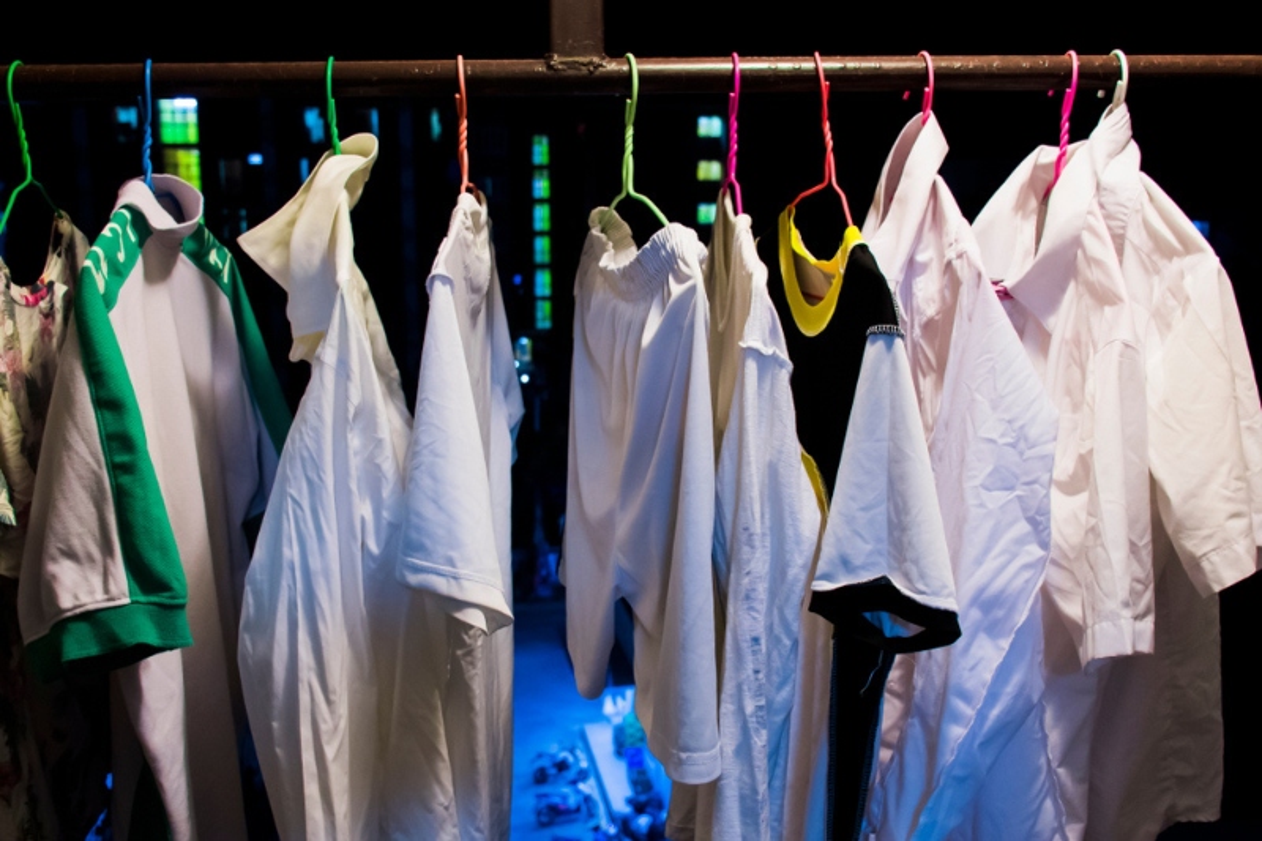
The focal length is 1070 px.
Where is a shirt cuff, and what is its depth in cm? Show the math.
Pixel: (459, 594)
Opposite edges: (399, 562), (511, 620)
Span in pixels = √((511 - 399)² + (620 - 562)²) = 126 px
Physical span ≈ 10.0 cm
Depth = focal length × physical span / span in pixels = 1070 × 10.0 / 126 = 84.9 cm
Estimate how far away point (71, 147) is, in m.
1.278
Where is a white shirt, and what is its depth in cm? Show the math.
Pixel: (328, 527)
Opposite edges: (324, 835), (347, 139)
Span in pixels = √((347 - 324)² + (835 - 139)²) = 696 px
Physical span ≈ 57.7 cm
Depth = focal length × physical span / span in pixels = 1070 × 57.7 / 696 = 88.7 cm
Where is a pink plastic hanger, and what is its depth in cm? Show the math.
Pixel: (827, 150)
Opposite edges: (817, 52), (847, 224)
Span in pixels = √((847 - 817)² + (224 - 52)²) = 175 px
Physical span ≈ 15.9 cm
Depth = focal length × physical span / span in pixels = 1070 × 15.9 / 175 = 97.2 cm
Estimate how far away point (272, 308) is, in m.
1.307
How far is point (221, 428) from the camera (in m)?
1.007
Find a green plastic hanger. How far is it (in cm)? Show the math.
Pixel: (628, 150)
Opposite edges: (628, 52), (633, 198)
Span in pixels = √((633 - 628)² + (198 - 52)²) = 146 px
Physical span ≈ 13.1 cm
Depth = focal length × physical span / span in pixels = 1070 × 13.1 / 146 = 96.0 cm
